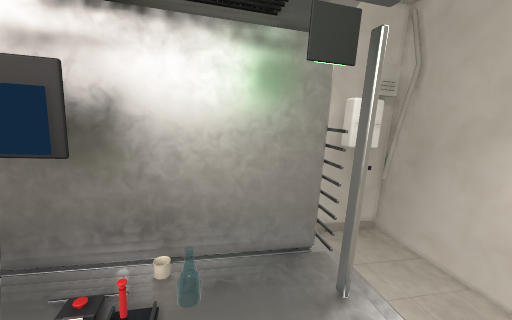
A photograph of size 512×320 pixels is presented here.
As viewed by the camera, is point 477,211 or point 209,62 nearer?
point 209,62

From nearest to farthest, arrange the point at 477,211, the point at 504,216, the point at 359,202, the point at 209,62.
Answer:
1. the point at 359,202
2. the point at 209,62
3. the point at 504,216
4. the point at 477,211

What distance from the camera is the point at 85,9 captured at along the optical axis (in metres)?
0.738

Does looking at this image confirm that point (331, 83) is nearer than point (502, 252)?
Yes

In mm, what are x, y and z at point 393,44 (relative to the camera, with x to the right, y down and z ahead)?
(1738, -1460, 2999)

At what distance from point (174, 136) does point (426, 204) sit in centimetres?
294.9

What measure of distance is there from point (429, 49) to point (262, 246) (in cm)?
302.7

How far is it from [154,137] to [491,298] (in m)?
3.029

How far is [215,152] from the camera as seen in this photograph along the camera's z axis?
91.6cm

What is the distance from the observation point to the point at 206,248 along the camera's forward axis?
0.984m

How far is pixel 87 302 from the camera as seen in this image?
27.43 inches

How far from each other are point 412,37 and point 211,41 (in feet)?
10.267

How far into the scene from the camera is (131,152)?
84.7 centimetres

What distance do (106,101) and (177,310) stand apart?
708mm

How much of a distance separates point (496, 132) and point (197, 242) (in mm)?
2653

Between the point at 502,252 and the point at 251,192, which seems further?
the point at 502,252

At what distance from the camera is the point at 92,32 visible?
75.4 cm

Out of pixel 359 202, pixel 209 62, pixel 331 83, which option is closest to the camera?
pixel 359 202

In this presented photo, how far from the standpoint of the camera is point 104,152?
2.715 feet

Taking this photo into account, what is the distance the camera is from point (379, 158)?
3.282 meters

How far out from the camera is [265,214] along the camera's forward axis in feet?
3.333

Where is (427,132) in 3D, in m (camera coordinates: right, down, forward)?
(1.952, -0.313, 2.701)

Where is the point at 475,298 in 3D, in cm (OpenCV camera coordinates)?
(196.4, 123.9, 212.3)
